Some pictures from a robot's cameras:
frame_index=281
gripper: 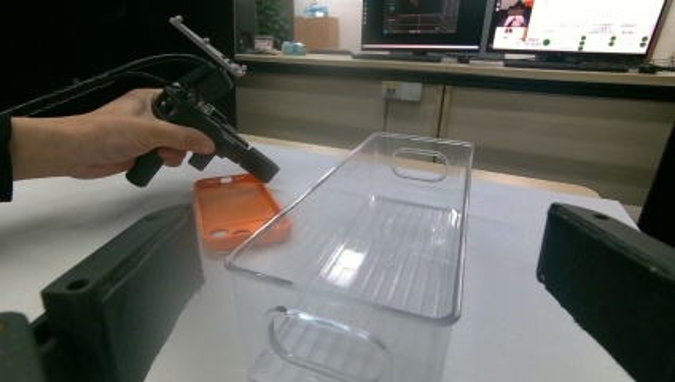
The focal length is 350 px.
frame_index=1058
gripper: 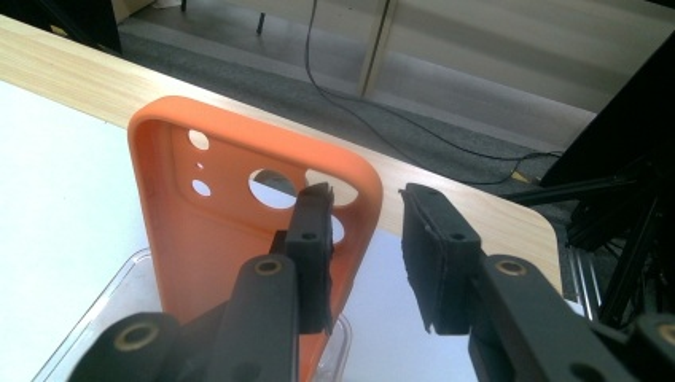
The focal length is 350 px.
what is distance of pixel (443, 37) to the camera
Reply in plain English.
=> Pixel (443, 37) sits about 1217 mm away.
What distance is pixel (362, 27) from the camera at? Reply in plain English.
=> The depth is 1268 mm.
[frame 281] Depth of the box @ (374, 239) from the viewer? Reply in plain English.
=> 310 mm or so.
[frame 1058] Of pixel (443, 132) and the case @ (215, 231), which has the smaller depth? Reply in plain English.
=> That would be the case @ (215, 231).
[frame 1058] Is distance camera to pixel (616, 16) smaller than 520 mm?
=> No
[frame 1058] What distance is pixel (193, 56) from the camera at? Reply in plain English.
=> 1537 mm or so.
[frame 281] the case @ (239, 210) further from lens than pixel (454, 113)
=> No
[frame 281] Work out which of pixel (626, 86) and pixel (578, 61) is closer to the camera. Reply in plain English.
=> Pixel (626, 86), I think.
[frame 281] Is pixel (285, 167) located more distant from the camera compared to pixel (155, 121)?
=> Yes
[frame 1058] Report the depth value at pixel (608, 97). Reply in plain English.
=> 1218 mm.
